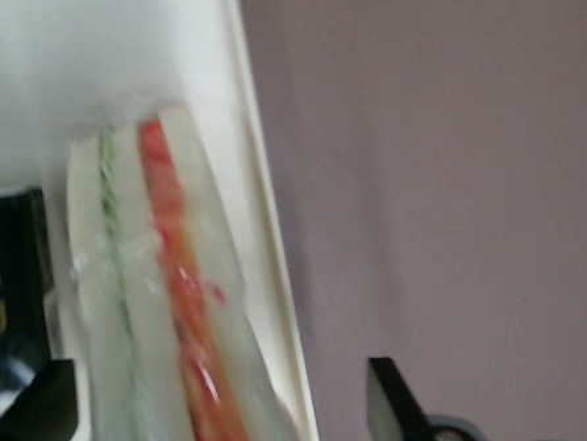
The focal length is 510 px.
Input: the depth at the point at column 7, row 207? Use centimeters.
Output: 16.5 cm
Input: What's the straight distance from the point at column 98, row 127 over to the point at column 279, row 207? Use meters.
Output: 0.081 m
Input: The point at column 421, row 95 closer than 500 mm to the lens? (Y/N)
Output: Y
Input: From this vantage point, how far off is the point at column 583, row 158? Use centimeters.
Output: 24.6 cm
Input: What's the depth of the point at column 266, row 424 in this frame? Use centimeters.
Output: 15.0 cm
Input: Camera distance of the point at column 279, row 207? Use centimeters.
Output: 21.5 cm
